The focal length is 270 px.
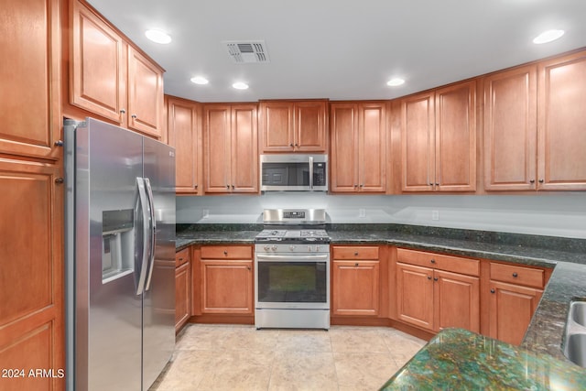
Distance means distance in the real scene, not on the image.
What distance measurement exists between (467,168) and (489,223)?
25.8 inches

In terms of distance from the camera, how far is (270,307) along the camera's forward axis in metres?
2.81

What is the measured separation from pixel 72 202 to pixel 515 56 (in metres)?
3.16

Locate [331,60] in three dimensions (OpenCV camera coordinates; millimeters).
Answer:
(320, -1106, 2219)

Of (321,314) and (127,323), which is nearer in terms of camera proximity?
(127,323)

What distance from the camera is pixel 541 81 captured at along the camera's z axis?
7.04 ft

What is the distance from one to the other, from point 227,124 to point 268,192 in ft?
3.07

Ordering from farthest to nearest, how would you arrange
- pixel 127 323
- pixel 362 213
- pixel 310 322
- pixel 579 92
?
pixel 362 213, pixel 310 322, pixel 579 92, pixel 127 323

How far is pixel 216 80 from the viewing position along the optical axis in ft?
8.41

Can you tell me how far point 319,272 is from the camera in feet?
9.15

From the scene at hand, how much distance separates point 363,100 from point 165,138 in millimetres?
2237

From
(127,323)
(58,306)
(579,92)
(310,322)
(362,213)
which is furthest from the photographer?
(362,213)

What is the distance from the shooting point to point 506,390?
20.4 inches

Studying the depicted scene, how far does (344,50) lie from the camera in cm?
207

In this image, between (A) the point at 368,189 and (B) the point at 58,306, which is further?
(A) the point at 368,189

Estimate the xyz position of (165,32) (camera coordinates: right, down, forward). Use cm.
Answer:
(-86, -109, 181)

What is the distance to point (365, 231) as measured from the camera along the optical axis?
11.2 ft

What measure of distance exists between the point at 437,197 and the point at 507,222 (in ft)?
2.25

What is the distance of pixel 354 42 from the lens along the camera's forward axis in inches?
76.9

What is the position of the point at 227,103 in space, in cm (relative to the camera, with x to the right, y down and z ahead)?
(-77, -108, 317)

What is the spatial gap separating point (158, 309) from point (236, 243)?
3.35 ft

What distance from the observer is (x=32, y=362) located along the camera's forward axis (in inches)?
47.7
